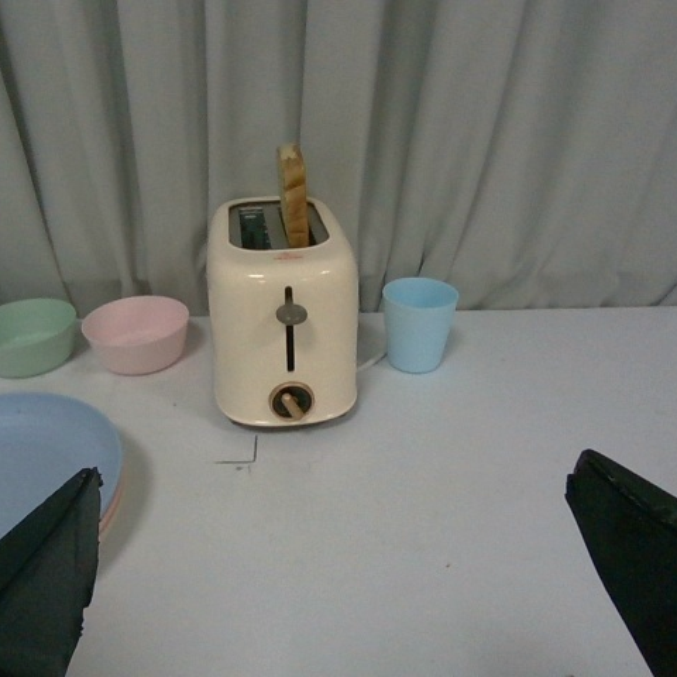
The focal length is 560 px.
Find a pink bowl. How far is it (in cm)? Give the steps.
Location: (136, 332)
Endpoints: (85, 335), (185, 335)
Apparent size = 185 − 85 = 100 px
Physical size ≈ 11.2 cm
Depth = focal length × physical size ÷ apparent size = 560 × 11.2 ÷ 100 = 62.7 cm
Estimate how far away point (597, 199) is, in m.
0.619
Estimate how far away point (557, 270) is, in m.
0.671
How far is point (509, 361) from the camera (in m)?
0.609
